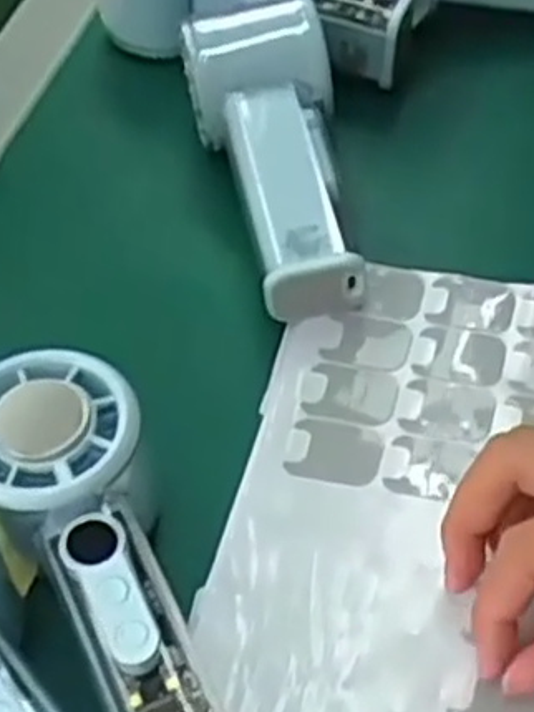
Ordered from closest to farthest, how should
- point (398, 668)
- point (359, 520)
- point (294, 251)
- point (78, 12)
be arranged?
point (398, 668) < point (359, 520) < point (294, 251) < point (78, 12)

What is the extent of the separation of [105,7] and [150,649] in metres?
0.347

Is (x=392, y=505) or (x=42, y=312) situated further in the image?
(x=42, y=312)

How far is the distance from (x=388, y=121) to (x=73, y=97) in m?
0.153

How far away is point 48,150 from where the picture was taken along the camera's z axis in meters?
0.527

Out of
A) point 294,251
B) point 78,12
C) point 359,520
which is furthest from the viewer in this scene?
point 78,12

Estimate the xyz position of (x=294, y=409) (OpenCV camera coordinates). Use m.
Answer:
(0.010, 0.020, 0.393)

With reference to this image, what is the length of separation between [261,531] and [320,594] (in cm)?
3.3

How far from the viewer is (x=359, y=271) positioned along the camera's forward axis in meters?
0.404

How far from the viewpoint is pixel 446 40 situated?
53.0 cm

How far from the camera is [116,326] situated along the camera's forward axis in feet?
1.847

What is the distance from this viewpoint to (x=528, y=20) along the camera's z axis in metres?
0.529

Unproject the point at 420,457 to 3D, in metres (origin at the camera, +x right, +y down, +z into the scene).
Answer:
(0.055, 0.036, 0.376)

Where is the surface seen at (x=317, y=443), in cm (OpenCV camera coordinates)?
(1.8, 3.2, 38.3)

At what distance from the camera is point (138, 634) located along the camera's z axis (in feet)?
0.972

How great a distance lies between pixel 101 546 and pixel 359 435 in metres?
0.113

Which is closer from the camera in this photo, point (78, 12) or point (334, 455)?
point (334, 455)

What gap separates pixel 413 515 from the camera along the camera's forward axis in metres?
0.362

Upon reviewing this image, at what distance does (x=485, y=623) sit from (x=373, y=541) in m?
0.059

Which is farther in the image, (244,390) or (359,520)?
(244,390)

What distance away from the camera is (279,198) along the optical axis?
16.46 inches

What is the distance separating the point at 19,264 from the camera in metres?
0.551

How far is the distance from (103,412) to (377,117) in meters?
0.238
